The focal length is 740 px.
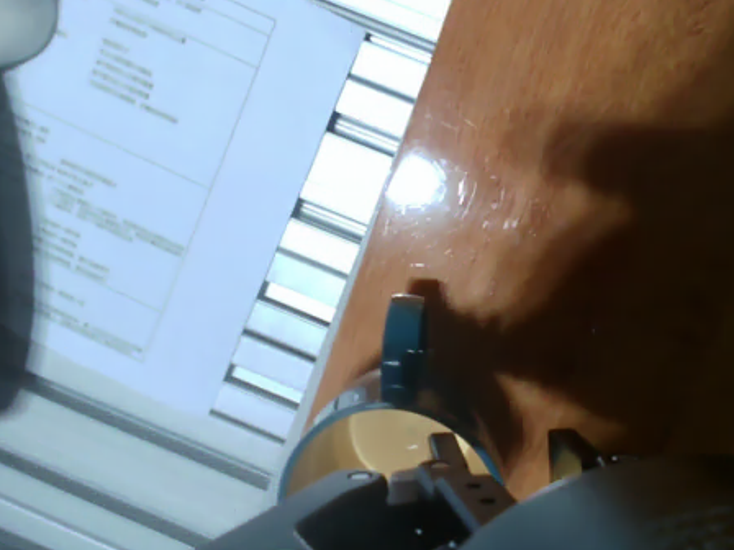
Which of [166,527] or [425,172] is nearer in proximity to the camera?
[425,172]

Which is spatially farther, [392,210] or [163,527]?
[163,527]

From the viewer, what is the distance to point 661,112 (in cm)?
33.3

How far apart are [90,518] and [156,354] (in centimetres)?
9.8

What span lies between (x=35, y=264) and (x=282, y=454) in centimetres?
15.9

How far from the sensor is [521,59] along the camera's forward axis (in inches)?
13.30

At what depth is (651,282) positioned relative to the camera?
0.342 m

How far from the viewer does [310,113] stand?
1.159ft

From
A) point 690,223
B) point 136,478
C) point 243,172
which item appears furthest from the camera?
point 136,478

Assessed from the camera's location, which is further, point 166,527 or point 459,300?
point 166,527

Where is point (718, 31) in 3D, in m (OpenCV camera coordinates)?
(0.155, -0.107, 0.326)

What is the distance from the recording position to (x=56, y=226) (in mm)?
378

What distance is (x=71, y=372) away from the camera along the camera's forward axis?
0.388 meters

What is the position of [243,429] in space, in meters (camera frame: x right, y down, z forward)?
(-0.063, 0.079, 0.379)

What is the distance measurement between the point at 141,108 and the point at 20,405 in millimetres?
169

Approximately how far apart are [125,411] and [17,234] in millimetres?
106

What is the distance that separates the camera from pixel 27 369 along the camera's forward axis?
0.391 m

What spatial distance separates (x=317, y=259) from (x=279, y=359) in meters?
0.054

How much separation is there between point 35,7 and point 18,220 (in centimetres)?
10.4

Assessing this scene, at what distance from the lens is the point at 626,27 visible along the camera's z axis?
33.1cm

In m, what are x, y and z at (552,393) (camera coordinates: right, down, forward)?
(0.089, 0.057, 0.354)

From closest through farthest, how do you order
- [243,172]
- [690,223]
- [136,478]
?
[690,223] < [243,172] < [136,478]

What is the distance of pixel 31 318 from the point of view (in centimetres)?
38.6
